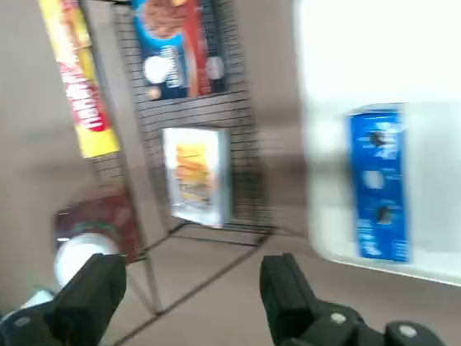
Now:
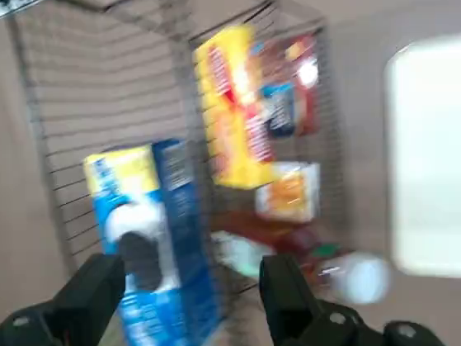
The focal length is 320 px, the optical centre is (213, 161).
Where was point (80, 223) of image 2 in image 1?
[55, 182]
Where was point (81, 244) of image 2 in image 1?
[58, 202]
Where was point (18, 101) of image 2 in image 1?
out of view
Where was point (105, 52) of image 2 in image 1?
hidden
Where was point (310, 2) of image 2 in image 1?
out of view
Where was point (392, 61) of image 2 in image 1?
[309, 4]
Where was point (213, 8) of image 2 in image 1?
out of view
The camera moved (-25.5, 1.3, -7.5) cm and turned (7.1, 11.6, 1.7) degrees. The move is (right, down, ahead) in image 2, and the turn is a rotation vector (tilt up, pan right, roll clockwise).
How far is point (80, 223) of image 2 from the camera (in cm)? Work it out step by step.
In image 1: (55, 182)
Lens distortion: small
Without the rotation = (55, 182) rotated by (-7.1, -11.6, -1.7) degrees = (-39, 235)
Parallax in x = -39 − 80 = -119 px
Pixels from centre = -39 − 213 = -252 px
Depth = (focal length × move right − pixels from centre × move ahead) ÷ parallax = (320 × (-25.5) − (-252) × (-7.5)) ÷ (-119) = (-8160 − 1890) ÷ (-119) = -10050 ÷ (-119) = 84.5 cm
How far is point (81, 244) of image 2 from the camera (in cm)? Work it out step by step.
In image 1: (58, 202)
Lens distortion: small
Without the rotation = (58, 202) rotated by (-7.1, -11.6, -1.7) degrees = (-36, 258)
Parallax in x = -36 − 81 = -117 px
Pixels from centre = -36 − 213 = -249 px
Depth = (focal length × move right − pixels from centre × move ahead) ÷ parallax = (320 × (-25.5) − (-249) × (-7.5)) ÷ (-117) = (-8160 − 1867.5) ÷ (-117) = -10027.5 ÷ (-117) = 85.7 cm
